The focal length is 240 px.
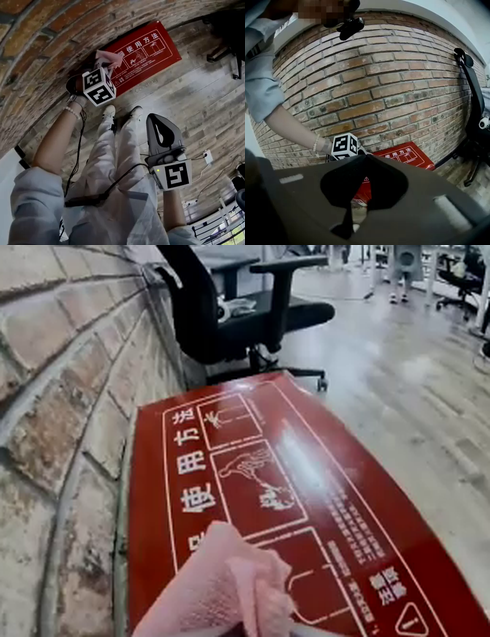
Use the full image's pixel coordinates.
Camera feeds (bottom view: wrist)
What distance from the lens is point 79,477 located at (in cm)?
15.3

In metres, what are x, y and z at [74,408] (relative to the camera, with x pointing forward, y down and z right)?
(0.182, -0.034, -0.141)

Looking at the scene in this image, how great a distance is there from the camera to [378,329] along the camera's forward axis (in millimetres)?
1927

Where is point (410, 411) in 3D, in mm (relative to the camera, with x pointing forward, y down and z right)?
(1046, -178, 788)

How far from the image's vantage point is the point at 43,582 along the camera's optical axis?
0.081 meters

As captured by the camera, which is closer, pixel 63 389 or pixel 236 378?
pixel 63 389

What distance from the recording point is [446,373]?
1283 millimetres

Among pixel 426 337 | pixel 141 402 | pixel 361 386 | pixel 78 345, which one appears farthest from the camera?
pixel 426 337

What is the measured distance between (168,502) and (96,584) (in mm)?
73

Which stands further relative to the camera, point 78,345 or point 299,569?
point 78,345

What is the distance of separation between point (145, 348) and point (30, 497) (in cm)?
57.0

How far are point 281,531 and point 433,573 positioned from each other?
9.5 cm

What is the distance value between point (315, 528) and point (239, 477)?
65 mm

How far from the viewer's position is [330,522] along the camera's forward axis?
0.135 m

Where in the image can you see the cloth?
[226, 577]

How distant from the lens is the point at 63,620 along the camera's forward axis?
0.257 feet

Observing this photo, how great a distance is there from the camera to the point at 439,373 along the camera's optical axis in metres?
1.288

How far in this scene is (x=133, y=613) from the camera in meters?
0.100
